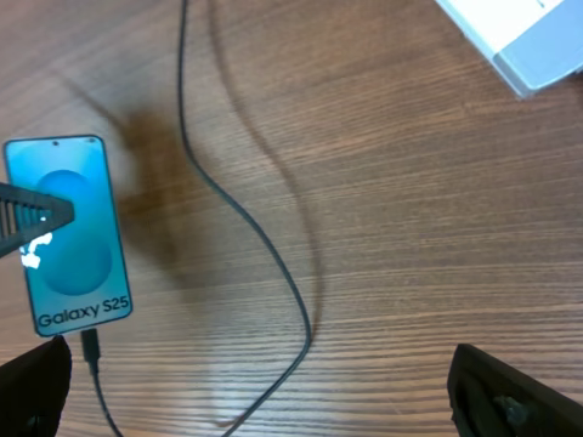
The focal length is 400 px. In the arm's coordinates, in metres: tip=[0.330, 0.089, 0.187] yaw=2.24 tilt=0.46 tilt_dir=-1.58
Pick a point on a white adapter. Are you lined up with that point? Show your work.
White adapter: pixel (543, 38)
Spot straight below the gripper: (362, 229)
Offset right in the picture ≈ 0.092 m
Offset up in the picture ≈ 0.111 m
Picture right, in the arm's axes = (cos(yaw), sin(yaw)) = (cos(2.24), sin(2.24)) = (-0.620, 0.784)
Picture up, in the arm's axes = (-sin(yaw), cos(yaw)) = (-0.784, -0.620)
Move = offset right × picture right + offset up × picture up = 0.092 × (-0.620, 0.784) + 0.111 × (-0.784, -0.620) = (-0.144, 0.003) m
Goal = tip + move = (0.330, 0.089) + (-0.144, 0.003) = (0.186, 0.092) m
Distance to move = √((-0.144)² + 0.003²) = 0.144 m
Lined up (within 0.02 m)? 0.144 ≥ 0.02, so no
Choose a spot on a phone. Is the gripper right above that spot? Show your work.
Phone: pixel (73, 262)
Spot straight below the gripper: (362, 229)
Offset right in the picture ≈ -0.194 m
Offset up in the picture ≈ -0.026 m
Picture right, in the arm's axes = (cos(yaw), sin(yaw)) = (cos(2.24), sin(2.24)) = (-0.620, 0.784)
Picture up, in the arm's axes = (-sin(yaw), cos(yaw)) = (-0.784, -0.620)
Move = offset right × picture right + offset up × picture up = -0.194 × (-0.620, 0.784) + (-0.026) × (-0.784, -0.620) = (0.141, -0.136) m
Goal = tip + move = (0.330, 0.089) + (0.141, -0.136) = (0.471, -0.047) m
Distance to move = √(0.141² + (-0.136)²) = 0.196 m
Lined up (within 0.02 m)? 0.196 ≥ 0.02, so no
